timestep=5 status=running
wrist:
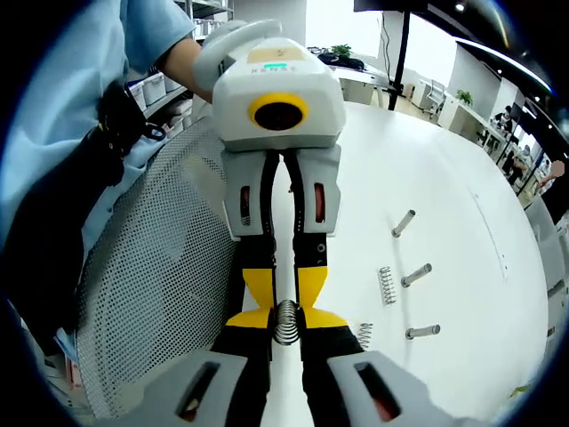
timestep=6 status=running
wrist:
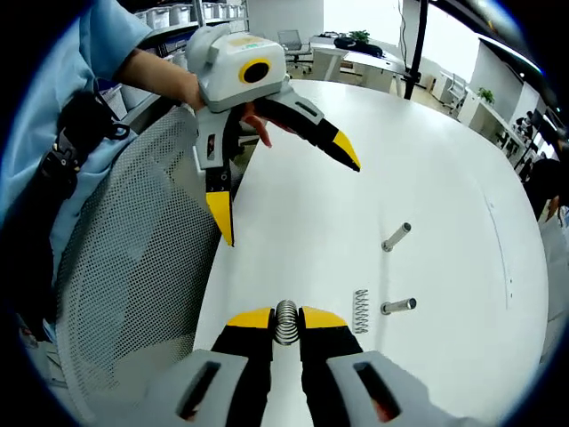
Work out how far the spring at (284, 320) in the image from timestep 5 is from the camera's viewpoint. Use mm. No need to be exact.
~102 millimeters
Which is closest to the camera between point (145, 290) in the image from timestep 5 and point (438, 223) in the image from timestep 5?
point (145, 290) in the image from timestep 5
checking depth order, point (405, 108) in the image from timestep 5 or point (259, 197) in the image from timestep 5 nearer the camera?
point (259, 197) in the image from timestep 5
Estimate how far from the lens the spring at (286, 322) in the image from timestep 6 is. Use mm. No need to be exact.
~97 millimeters
